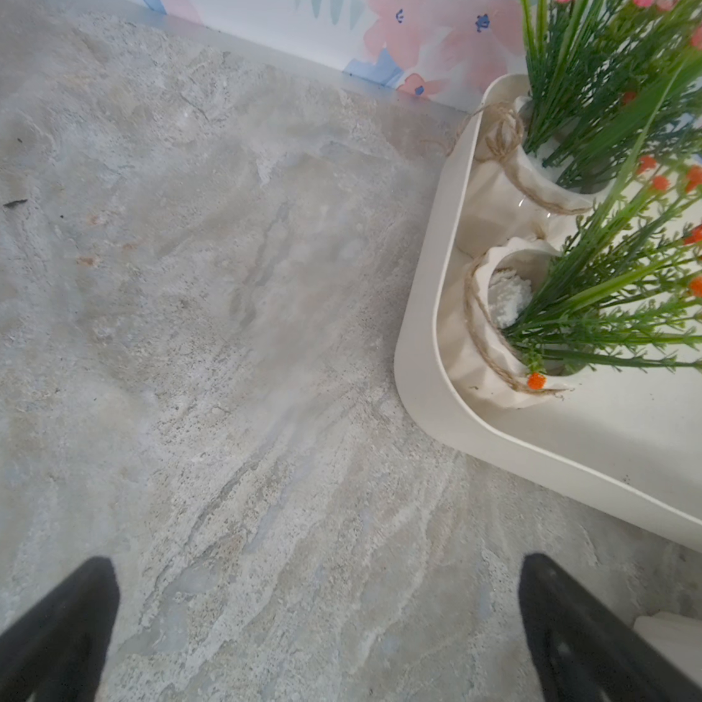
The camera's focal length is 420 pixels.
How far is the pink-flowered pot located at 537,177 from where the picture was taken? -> approximately 259 millimeters
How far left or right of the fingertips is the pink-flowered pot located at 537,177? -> 135 millimeters to the right
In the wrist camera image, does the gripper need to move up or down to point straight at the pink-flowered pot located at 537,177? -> up
